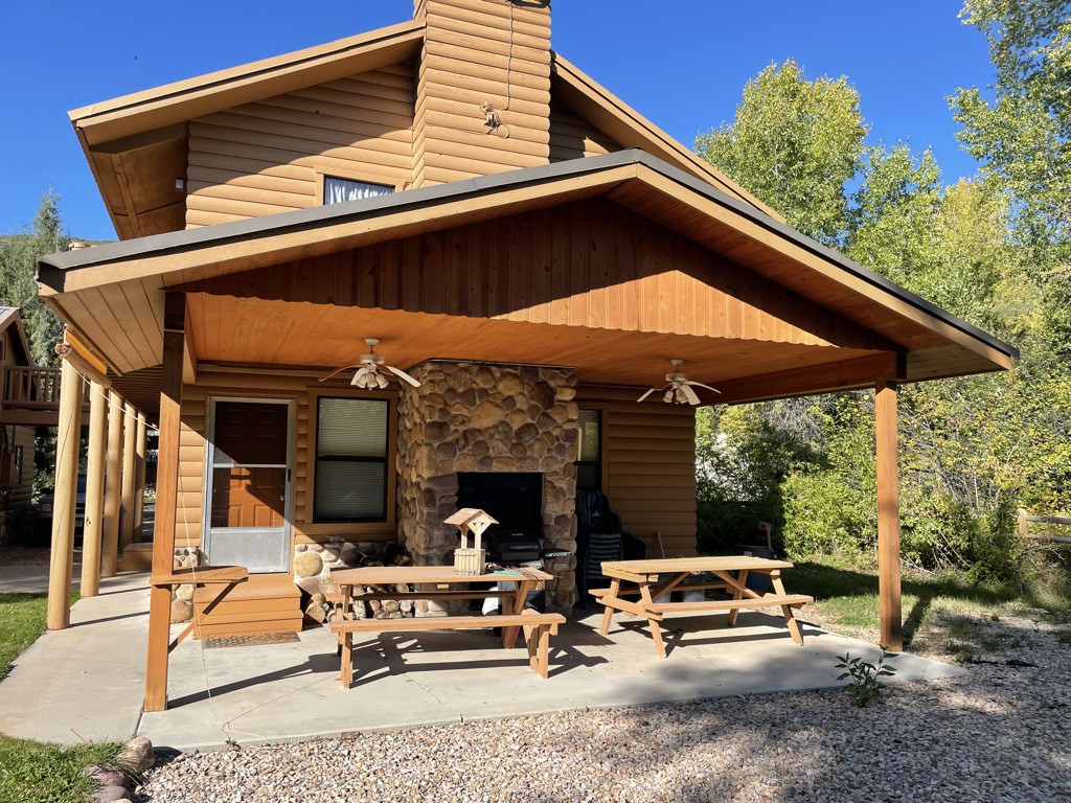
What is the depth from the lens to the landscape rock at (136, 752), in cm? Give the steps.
Edges: (117, 756), (154, 756)
Physical span across the view ≈ 18.5 cm
Span in the image = 154 - 117 = 37 px
Focal length ≈ 770 px
Depth = focal length * physical span / span in the image = 770 * 18.5 / 37 = 385.0 cm
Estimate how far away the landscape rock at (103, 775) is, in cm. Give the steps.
Edges: (86, 775), (127, 778)
Physical span across the view ≈ 18.9 cm
Span in the image = sqrt((127 - 86)^2 + (778 - 775)^2) = 41 px
Depth = focal length * physical span / span in the image = 770 * 18.9 / 41 = 355.0 cm
